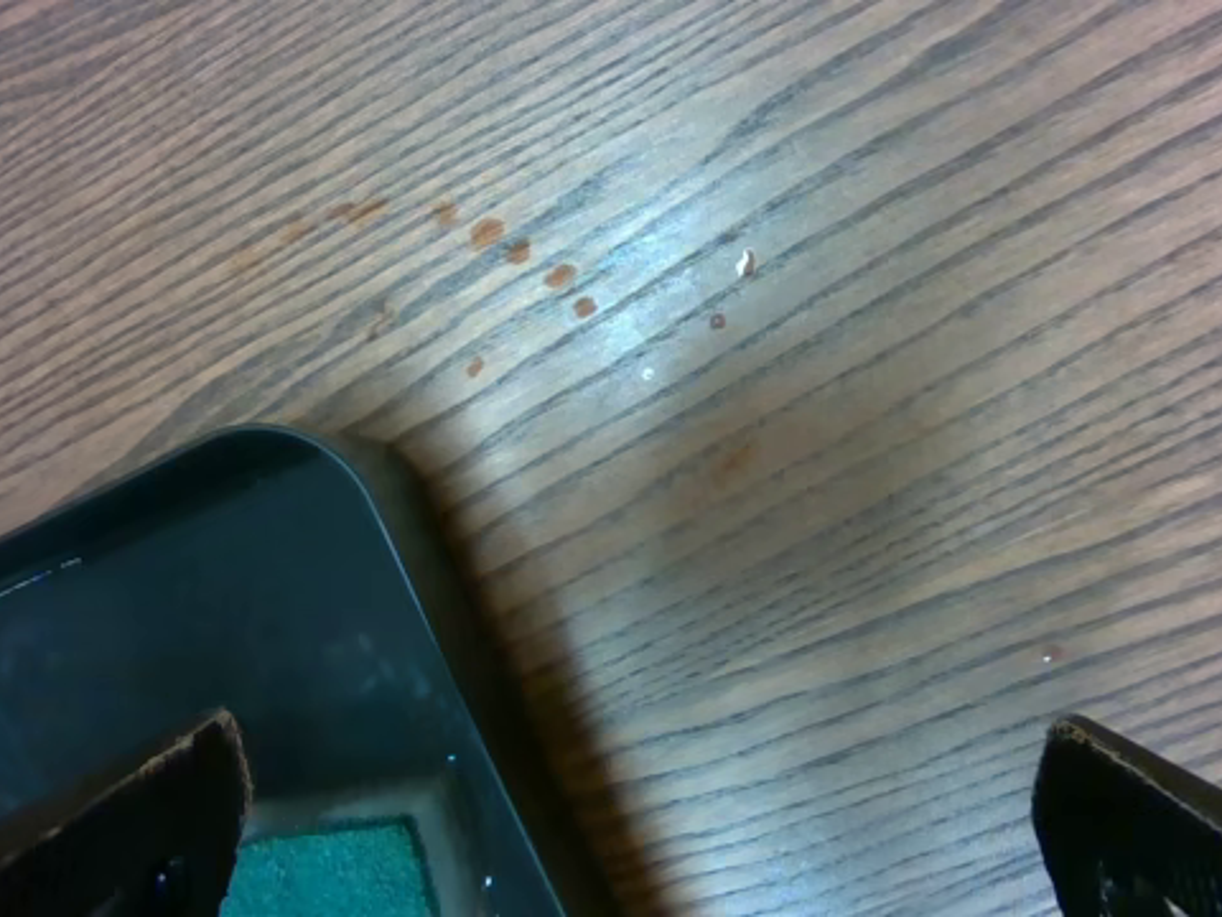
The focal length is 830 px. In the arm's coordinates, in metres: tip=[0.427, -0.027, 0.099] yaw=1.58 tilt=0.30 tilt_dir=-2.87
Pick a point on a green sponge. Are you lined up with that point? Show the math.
Green sponge: pixel (347, 869)
Spot straight below the gripper: (672, 542)
Error right in the image ≈ -0.071 m
Error up in the image ≈ -0.070 m
Image right, in the arm's axes = (cos(yaw), sin(yaw)) = (cos(1.58), sin(1.58)) = (-0.009, 1.000)
Image up, in the arm's axes = (-sin(yaw), cos(yaw)) = (-1.000, -0.009)
Move = error right × image right + error up × image up = -0.071 × (-0.009, 1.000) + (-0.070) × (-1.000, -0.009) = (0.071, -0.070) m
New position = tip + move = (0.427, -0.027) + (0.071, -0.070) = (0.498, -0.097) m
Length of the move = √(0.071² + (-0.070)²) = 0.100 m
Lined up (within 0.02 m)? 0.100 ≥ 0.02, so no
